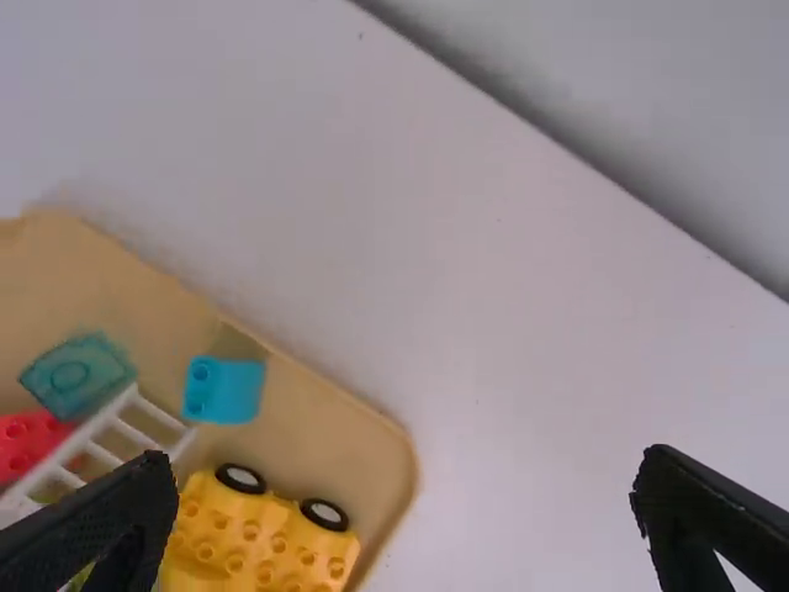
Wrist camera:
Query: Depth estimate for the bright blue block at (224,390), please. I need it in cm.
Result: 24.6
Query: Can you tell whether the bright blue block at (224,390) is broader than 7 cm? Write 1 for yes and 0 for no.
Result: 0
